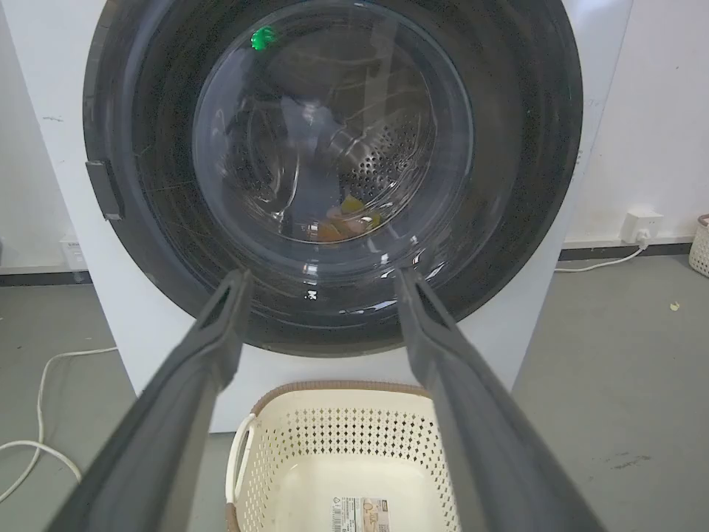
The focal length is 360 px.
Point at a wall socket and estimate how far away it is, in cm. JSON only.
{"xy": [643, 220], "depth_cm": 104.0}
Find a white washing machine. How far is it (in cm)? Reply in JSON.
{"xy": [318, 142], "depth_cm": 42.1}
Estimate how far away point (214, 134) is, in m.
0.392
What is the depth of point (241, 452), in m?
0.464
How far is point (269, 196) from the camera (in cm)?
44.6
